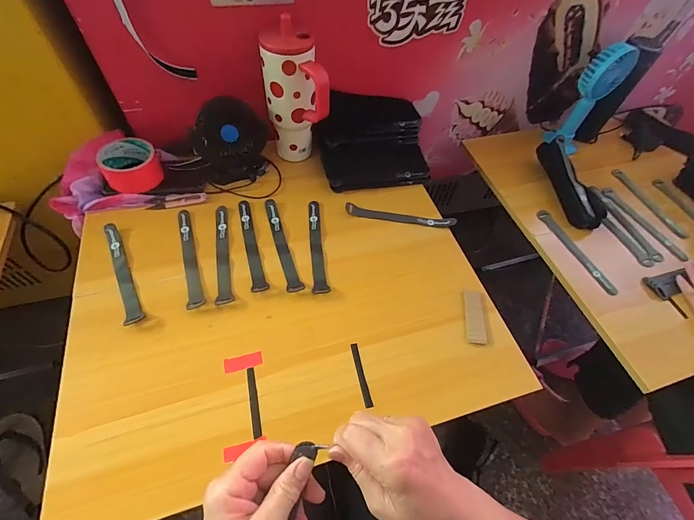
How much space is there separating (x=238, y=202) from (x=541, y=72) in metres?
0.71

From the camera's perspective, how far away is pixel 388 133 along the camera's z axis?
0.67 m

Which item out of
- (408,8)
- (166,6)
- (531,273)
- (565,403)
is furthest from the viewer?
(531,273)

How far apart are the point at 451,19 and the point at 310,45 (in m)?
0.27

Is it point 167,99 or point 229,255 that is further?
point 167,99

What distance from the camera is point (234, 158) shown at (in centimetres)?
62.7

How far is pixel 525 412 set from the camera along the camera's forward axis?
101.5 centimetres

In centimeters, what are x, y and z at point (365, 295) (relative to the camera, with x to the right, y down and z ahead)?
(2.8, 5.4, 51.5)

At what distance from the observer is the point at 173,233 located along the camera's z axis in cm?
56.1

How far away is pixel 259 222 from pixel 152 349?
251mm

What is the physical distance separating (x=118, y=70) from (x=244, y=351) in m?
0.51

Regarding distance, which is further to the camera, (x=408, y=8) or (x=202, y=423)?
(x=408, y=8)

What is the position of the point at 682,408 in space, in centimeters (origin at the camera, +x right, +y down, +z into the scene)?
(65.1, 28.9, 66.0)

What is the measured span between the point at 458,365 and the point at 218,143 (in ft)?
1.78

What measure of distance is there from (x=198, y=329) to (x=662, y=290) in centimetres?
78.5

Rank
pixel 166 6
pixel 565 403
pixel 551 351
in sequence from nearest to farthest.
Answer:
pixel 166 6
pixel 565 403
pixel 551 351

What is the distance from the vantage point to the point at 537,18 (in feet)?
2.11

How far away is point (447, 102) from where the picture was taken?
759mm

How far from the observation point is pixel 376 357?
0.48 m

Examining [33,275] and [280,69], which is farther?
[33,275]

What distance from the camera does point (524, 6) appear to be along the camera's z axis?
24.19 inches

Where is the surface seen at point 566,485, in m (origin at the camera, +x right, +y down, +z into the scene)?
(0.588, 0.603, 0.912)

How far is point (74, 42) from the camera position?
516 mm
